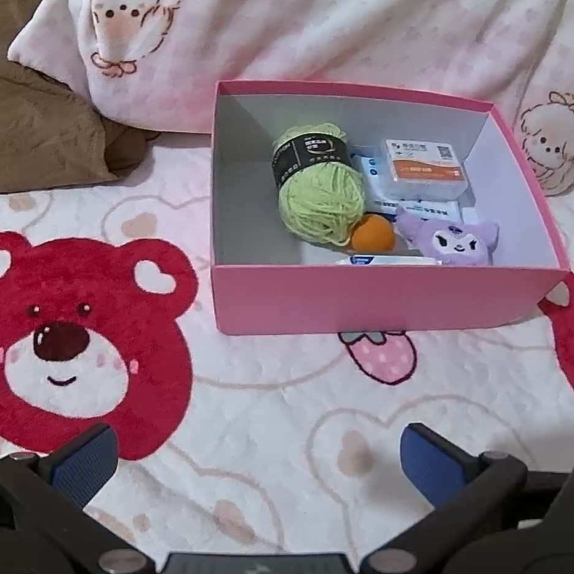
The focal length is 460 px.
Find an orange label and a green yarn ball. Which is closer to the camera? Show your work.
Orange label: pixel (424, 170), depth ≈ 40.4 cm
Green yarn ball: pixel (317, 187), depth ≈ 36.2 cm
Compare the depths: 36.2 < 40.4
Answer: green yarn ball
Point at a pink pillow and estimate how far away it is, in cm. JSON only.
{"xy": [342, 22], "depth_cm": 35.2}
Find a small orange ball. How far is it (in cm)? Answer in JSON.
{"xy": [371, 232], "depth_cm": 38.2}
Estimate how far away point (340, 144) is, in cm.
38.9
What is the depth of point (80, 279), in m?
0.39
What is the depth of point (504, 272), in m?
0.30
